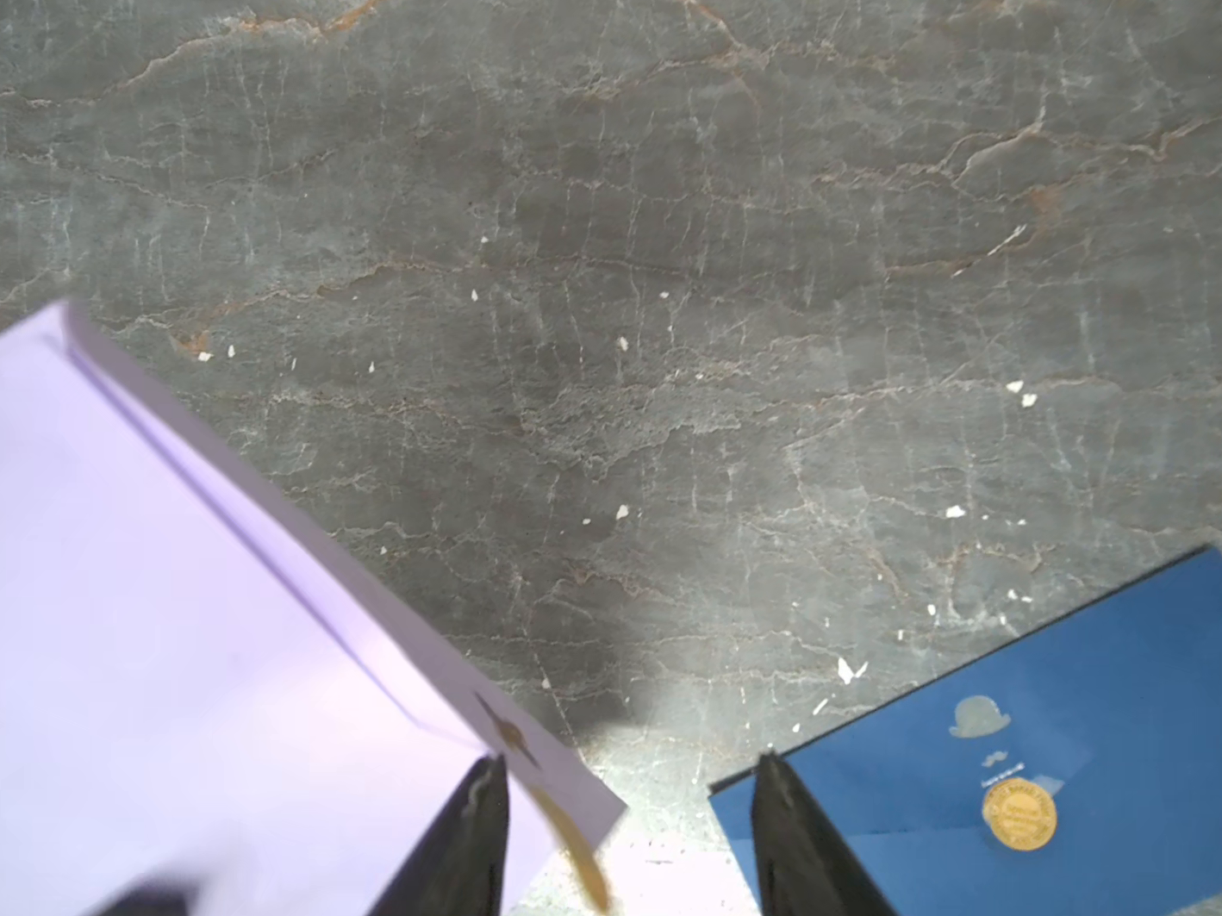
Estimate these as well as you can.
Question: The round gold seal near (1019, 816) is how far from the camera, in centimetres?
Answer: ~22.9 centimetres

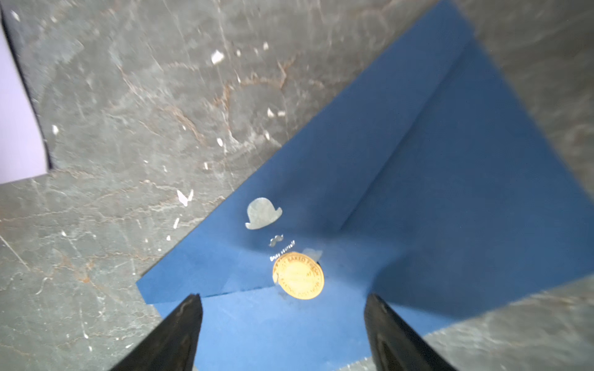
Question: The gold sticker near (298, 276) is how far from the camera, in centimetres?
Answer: ~11.2 centimetres

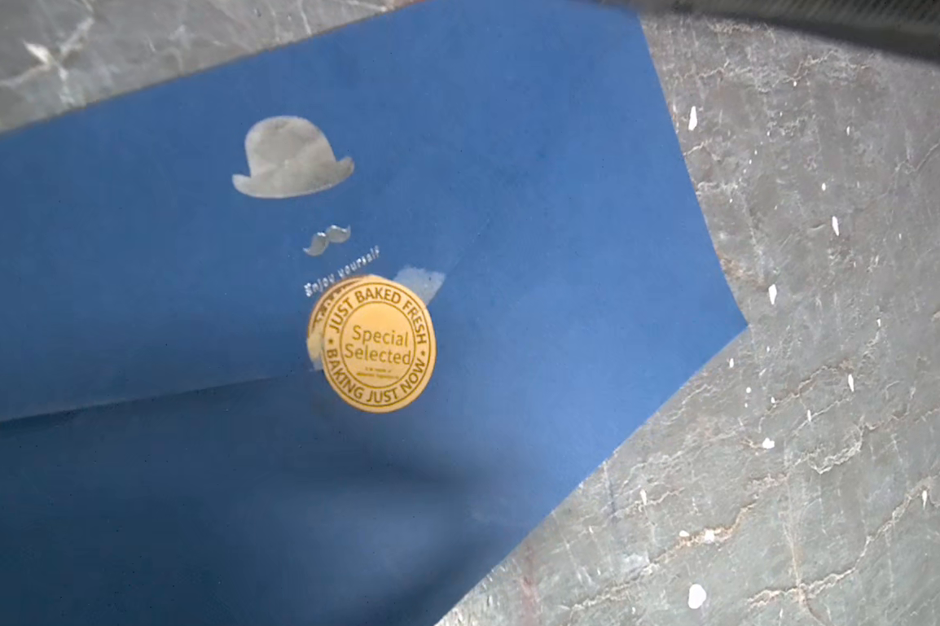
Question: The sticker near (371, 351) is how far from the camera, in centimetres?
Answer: ~11.2 centimetres

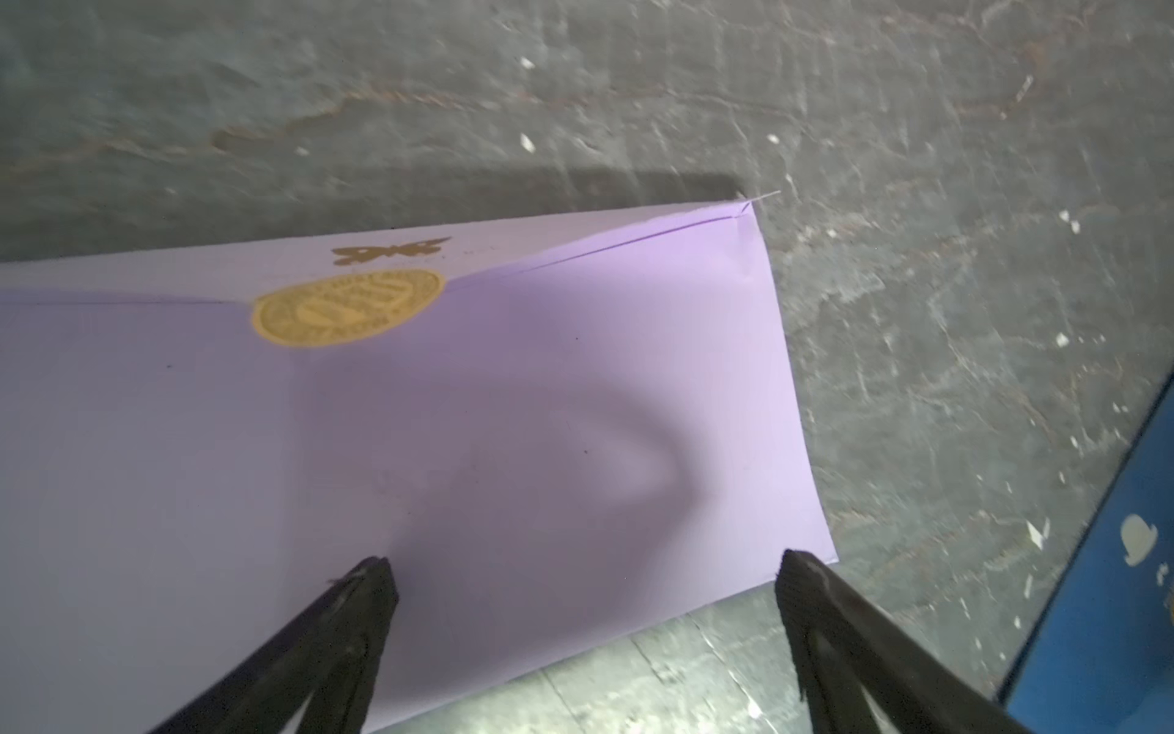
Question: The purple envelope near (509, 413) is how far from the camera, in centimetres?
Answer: ~10.6 centimetres

